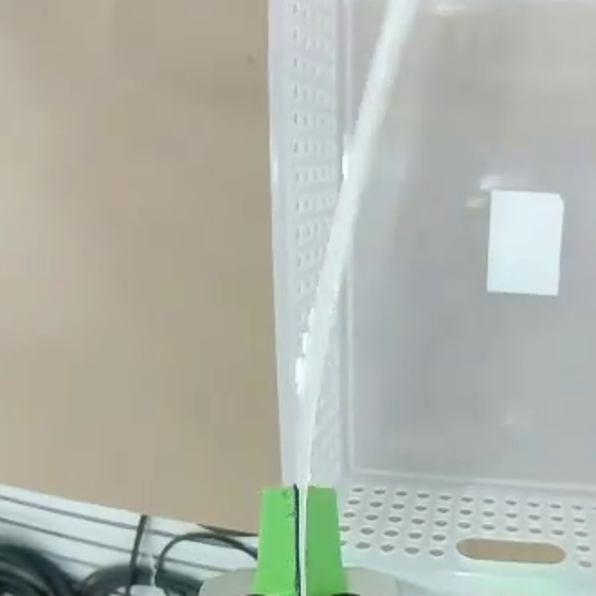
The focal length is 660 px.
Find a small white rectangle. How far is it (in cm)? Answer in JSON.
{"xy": [524, 252], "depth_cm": 30.9}
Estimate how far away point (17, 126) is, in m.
0.338
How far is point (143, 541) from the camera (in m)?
0.598
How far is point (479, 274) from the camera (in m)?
0.317
